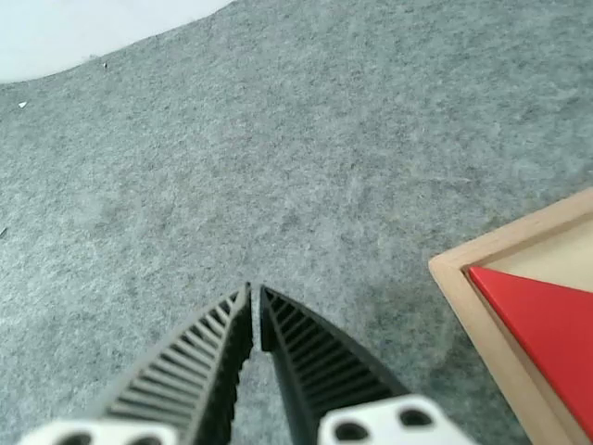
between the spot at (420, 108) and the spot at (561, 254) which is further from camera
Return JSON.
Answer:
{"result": "spot at (420, 108)"}
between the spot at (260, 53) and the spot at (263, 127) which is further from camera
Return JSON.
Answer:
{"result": "spot at (260, 53)"}
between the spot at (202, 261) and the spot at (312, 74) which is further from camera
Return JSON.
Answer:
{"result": "spot at (312, 74)"}
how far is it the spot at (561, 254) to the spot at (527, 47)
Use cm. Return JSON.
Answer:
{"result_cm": 13.9}
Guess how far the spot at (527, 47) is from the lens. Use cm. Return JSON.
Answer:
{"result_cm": 24.5}
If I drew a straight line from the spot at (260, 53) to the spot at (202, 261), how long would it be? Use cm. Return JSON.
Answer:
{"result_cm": 18.7}
